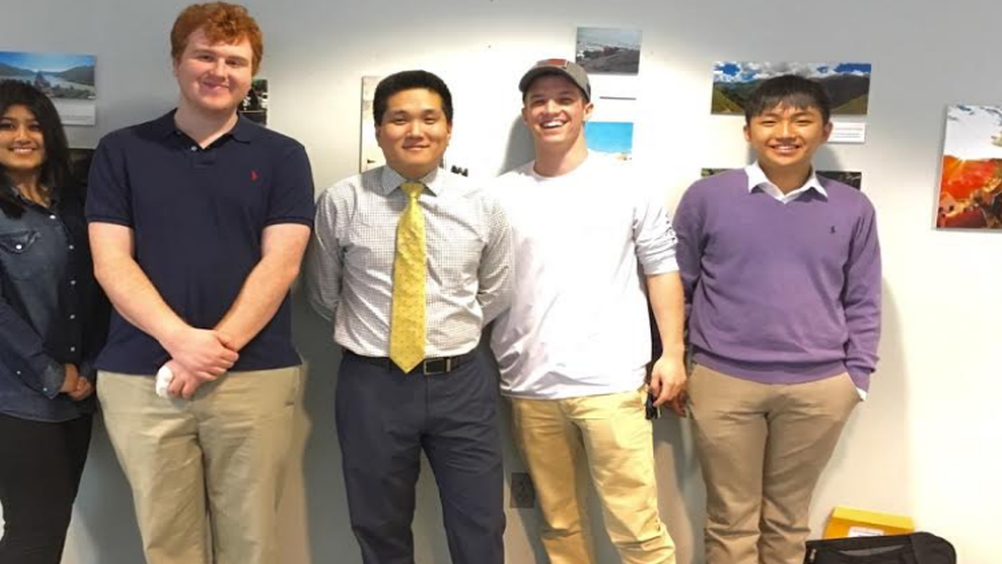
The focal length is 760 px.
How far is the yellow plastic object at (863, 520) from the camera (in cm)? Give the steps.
Endpoints: (823, 527), (914, 522)
Real size ≈ 29.5 cm
Size in pixels = √((914 - 823)² + (527 - 522)²) = 91 px
Depth = focal length × real size / size in pixels = 760 × 29.5 / 91 = 246.4 cm
